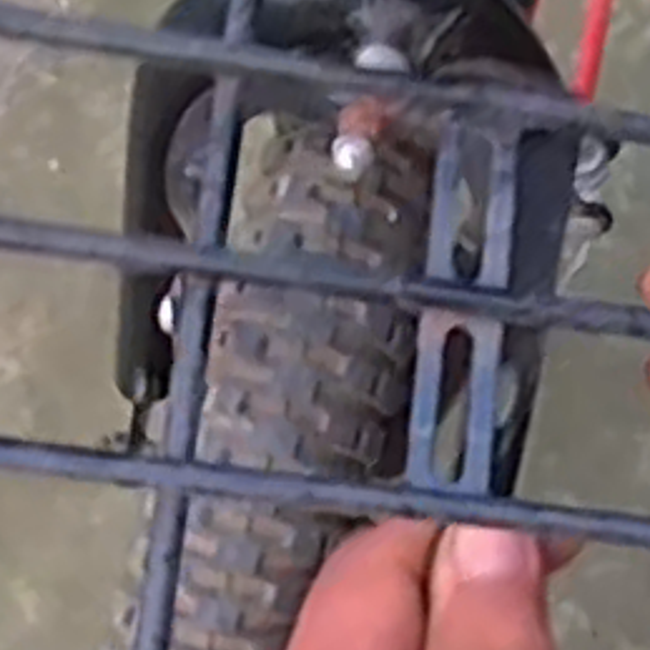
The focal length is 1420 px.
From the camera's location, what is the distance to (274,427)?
0.358 meters

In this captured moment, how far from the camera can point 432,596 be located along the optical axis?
270 millimetres

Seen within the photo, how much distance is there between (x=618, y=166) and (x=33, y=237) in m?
0.763

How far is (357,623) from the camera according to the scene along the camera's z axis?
10.45 inches

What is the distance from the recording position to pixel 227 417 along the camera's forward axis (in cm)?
36.0

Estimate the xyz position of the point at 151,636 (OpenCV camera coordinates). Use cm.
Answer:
(-2.9, 5.3, 24.1)

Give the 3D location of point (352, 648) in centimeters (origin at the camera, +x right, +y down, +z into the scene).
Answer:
(0.5, 6.1, 26.3)

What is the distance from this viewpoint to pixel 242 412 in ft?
1.182

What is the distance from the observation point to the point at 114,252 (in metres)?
0.247

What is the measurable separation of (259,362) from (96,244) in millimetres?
121

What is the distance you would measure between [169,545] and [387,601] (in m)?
0.048

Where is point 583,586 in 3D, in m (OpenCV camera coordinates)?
(0.146, 0.148, 0.788)

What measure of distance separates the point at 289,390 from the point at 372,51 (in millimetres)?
88

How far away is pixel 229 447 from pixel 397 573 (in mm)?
95

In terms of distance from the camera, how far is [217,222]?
255 millimetres

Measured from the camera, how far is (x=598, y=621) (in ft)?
2.566

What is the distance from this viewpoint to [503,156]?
26.4 centimetres

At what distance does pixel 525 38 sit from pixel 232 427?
12.4 centimetres
